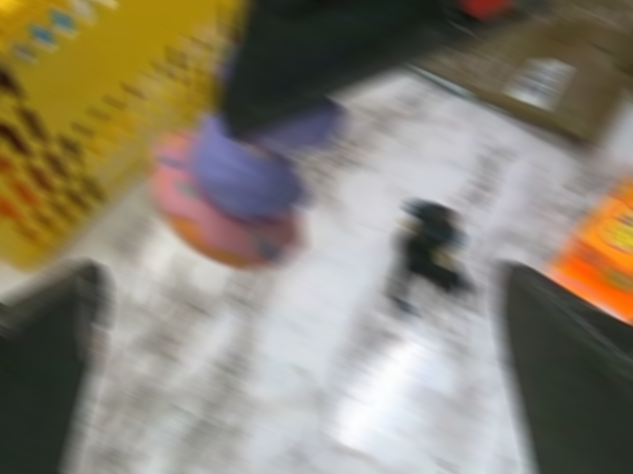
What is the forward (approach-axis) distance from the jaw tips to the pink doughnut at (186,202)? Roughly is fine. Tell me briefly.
63mm in the pointing direction.
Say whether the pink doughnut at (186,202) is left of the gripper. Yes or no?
yes
